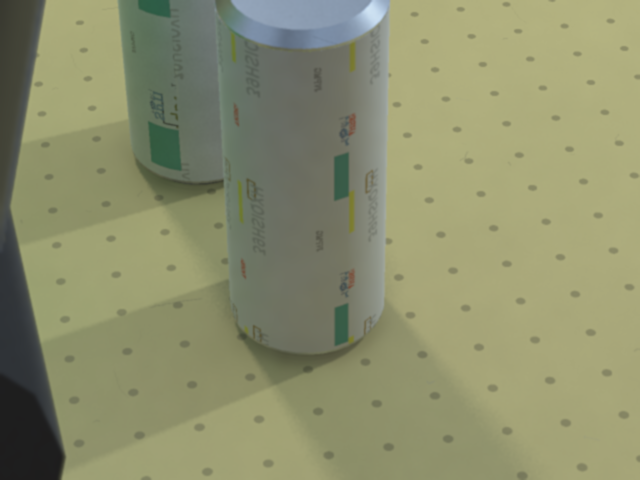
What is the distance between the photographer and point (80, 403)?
2.109 ft

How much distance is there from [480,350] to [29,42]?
1.142 feet

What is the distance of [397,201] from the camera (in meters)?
0.719

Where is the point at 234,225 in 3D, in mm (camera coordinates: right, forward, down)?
(-28, 633, -5)

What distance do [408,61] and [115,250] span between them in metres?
0.157

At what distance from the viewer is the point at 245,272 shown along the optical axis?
64.1 cm

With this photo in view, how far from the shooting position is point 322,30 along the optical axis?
0.571 metres

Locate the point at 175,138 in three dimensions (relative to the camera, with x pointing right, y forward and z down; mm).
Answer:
(-53, 708, -37)

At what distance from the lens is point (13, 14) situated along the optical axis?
0.325 metres

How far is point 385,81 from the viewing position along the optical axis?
60.1 cm

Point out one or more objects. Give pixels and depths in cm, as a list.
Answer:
- can [304,167]: 60.0 cm

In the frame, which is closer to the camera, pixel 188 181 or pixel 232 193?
pixel 232 193

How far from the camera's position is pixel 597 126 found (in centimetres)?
75.1

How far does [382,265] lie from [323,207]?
1.95 inches

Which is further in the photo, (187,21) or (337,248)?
(187,21)

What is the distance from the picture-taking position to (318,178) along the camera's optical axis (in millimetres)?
603

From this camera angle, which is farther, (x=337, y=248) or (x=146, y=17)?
(x=146, y=17)

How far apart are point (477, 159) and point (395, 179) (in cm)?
3.3
